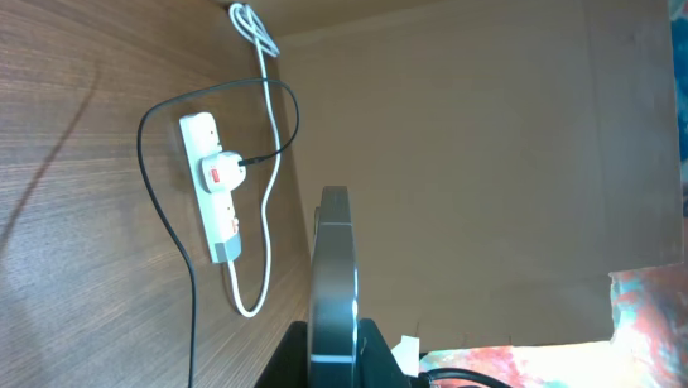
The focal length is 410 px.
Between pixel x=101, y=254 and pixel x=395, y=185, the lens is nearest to pixel x=101, y=254.
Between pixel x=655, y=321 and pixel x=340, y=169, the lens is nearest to pixel x=340, y=169.
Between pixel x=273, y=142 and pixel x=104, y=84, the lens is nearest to pixel x=104, y=84.
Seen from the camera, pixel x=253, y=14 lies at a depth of 74.7 centimeters.
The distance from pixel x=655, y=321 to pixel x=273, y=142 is 234.0 centimeters.
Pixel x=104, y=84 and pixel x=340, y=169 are 58.0 centimeters apart.
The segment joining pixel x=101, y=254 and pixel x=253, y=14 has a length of 54.3 centimeters.
